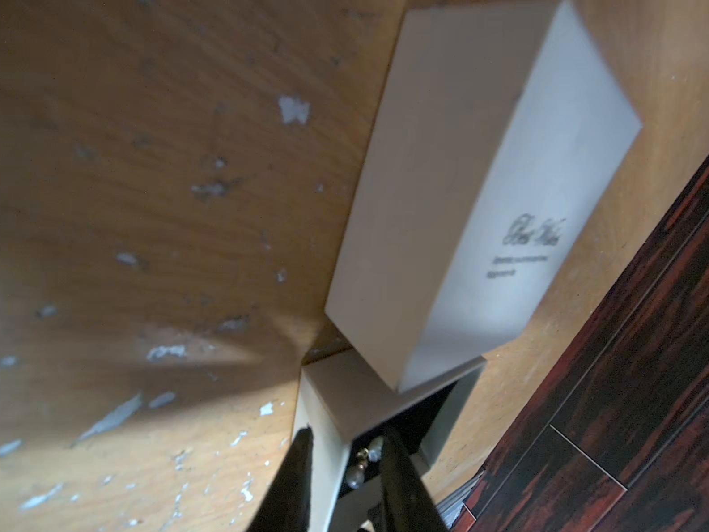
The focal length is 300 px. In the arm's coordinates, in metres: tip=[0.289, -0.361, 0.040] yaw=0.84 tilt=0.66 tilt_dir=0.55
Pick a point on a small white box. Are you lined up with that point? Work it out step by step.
Small white box: at (507, 124)
Spot straight below the gripper: (335, 438)
Error right in the image ≈ 0.032 m
Error up in the image ≈ 0.084 m
Image right, in the arm's axes = (cos(yaw), sin(yaw)) = (cos(0.84), sin(0.84)) = (0.667, 0.745)
Image up, in the arm's axes = (-sin(yaw), cos(yaw)) = (-0.745, 0.667)
Move = error right × image right + error up × image up = 0.032 × (0.667, 0.745) + 0.084 × (-0.745, 0.667) = (-0.041, 0.080) m
Goal = tip + move = (0.289, -0.361) + (-0.041, 0.080) = (0.248, -0.281) m
Length of the move = √((-0.041)² + 0.080²) = 0.090 m
Lined up (within 0.02 m)? 0.090 ≥ 0.02, so no
